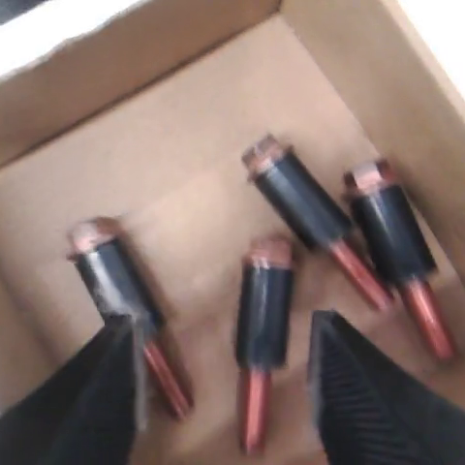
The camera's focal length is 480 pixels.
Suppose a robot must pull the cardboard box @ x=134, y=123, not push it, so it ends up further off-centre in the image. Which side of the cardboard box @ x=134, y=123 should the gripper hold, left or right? left
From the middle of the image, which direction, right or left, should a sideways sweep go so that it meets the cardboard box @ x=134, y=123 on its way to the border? left
